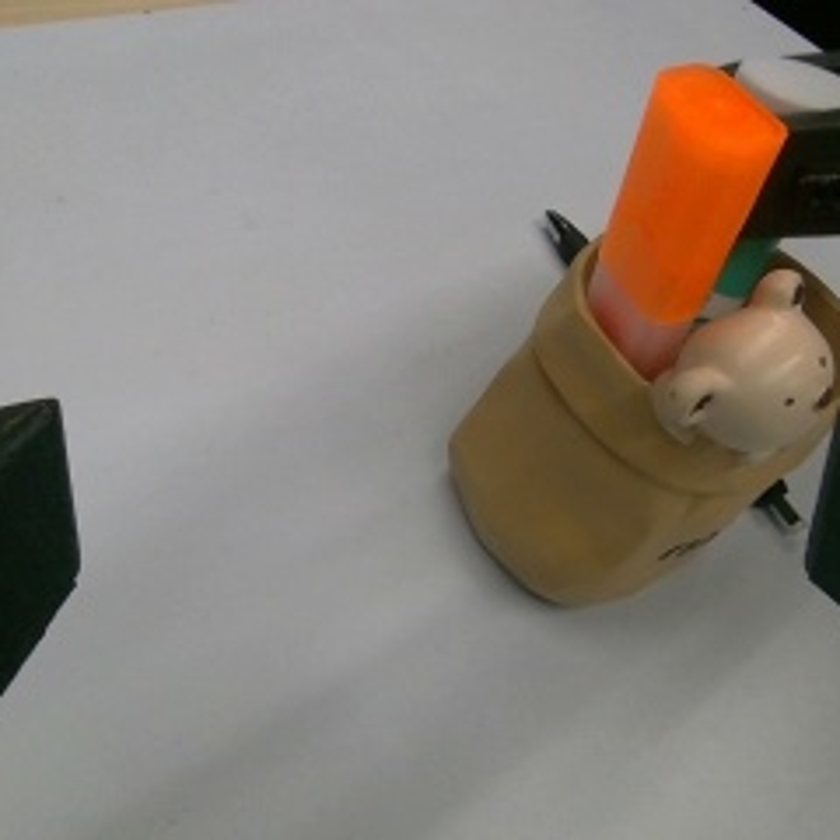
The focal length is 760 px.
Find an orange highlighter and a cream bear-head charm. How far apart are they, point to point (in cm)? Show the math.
Orange highlighter: pixel (708, 145), depth: about 11.9 cm
Cream bear-head charm: pixel (743, 393), depth: about 13.2 cm
Difference in the image plane: about 4.0 cm
Depth difference = 13.2 - 11.9 = 1.3 cm
Straight-line distance = sqrt(difference in the image plane^2 + depth difference^2) = sqrt(4.0^2 + 1.3^2) = 4.2 cm
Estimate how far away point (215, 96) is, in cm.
31.3
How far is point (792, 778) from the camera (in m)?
0.19
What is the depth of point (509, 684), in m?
0.19
